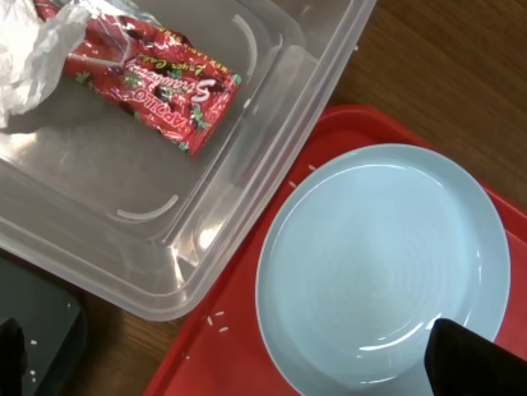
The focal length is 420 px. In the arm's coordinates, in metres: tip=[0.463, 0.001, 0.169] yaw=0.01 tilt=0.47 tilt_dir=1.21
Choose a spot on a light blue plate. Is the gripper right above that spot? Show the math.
Light blue plate: pixel (385, 256)
Going straight down, the gripper lands at: (193, 272)
Gap right in the image ≈ 0.146 m
Gap up in the image ≈ -0.013 m (measured in the arm's xy plane; from this camera angle, the point appears above the landing spot)
Image right, in the arm's axes = (cos(yaw), sin(yaw)) = (cos(0.01), sin(0.01)) = (1.000, 0.010)
Image up, in the arm's axes = (-sin(yaw), cos(yaw)) = (-0.010, 1.000)
Move = gap right * image right + gap up * image up = 0.146 * (1.000, 0.010) + (-0.013) * (-0.010, 1.000) = (0.146, -0.012) m
New position = tip + move = (0.463, 0.001) + (0.146, -0.012) = (0.609, -0.011) m
Length of the move = sqrt(0.146^2 + (-0.012)^2) = 0.146 m
Lined up (within 0.02 m)? 0.146 >= 0.02, so no
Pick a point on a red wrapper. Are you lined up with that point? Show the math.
Red wrapper: pixel (135, 60)
Going straight down, the gripper lands at: (193, 272)
Gap right in the image ≈ -0.027 m
Gap up in the image ≈ 0.105 m
Image right, in the arm's axes = (cos(yaw), sin(yaw)) = (cos(0.01), sin(0.01)) = (1.000, 0.010)
Image up, in the arm's axes = (-sin(yaw), cos(yaw)) = (-0.010, 1.000)
Move = gap right * image right + gap up * image up = -0.027 * (1.000, 0.010) + 0.105 * (-0.010, 1.000) = (-0.028, 0.105) m
New position = tip + move = (0.463, 0.001) + (-0.028, 0.105) = (0.435, 0.106) m
Length of the move = sqrt((-0.028)^2 + 0.105^2) = 0.109 m
Lined up (within 0.02 m)? 0.109 >= 0.02, so no
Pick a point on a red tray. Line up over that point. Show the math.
Red tray: pixel (218, 383)
Going straight down, the gripper lands at: (193, 272)
Gap right in the image ≈ 0.027 m
Gap up in the image ≈ -0.097 m
Image right, in the arm's axes = (cos(yaw), sin(yaw)) = (cos(0.01), sin(0.01)) = (1.000, 0.010)
Image up, in the arm's axes = (-sin(yaw), cos(yaw)) = (-0.010, 1.000)
Move = gap right * image right + gap up * image up = 0.027 * (1.000, 0.010) + (-0.097) * (-0.010, 1.000) = (0.028, -0.097) m
New position = tip + move = (0.463, 0.001) + (0.028, -0.097) = (0.491, -0.096) m
Length of the move = sqrt(0.028^2 + (-0.097)^2) = 0.101 m
Lined up to begin with (within 0.02 m)? 0.101 >= 0.02, so no
